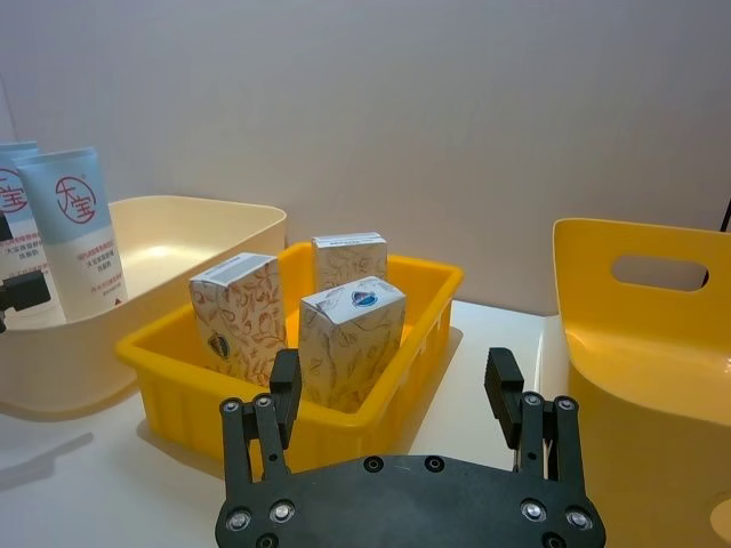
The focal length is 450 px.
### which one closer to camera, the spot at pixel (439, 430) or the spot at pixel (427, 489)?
Of the spot at pixel (427, 489) and the spot at pixel (439, 430), the one nearer the lens is the spot at pixel (427, 489).

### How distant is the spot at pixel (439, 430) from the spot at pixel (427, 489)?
The distance of the spot at pixel (427, 489) from the spot at pixel (439, 430) is about 22.9 cm.

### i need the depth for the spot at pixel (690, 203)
Seen from the camera, the spot at pixel (690, 203) lies at a depth of 40.5 cm.

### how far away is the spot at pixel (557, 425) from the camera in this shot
Relative to the camera, the spot at pixel (557, 425) sits at a depth of 14.1 cm.

